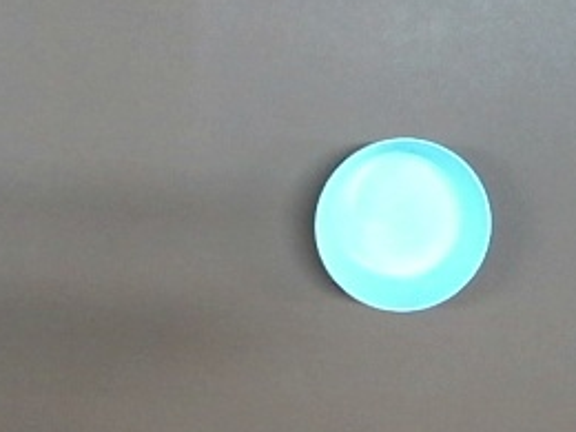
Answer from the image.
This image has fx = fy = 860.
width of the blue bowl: 12.3cm
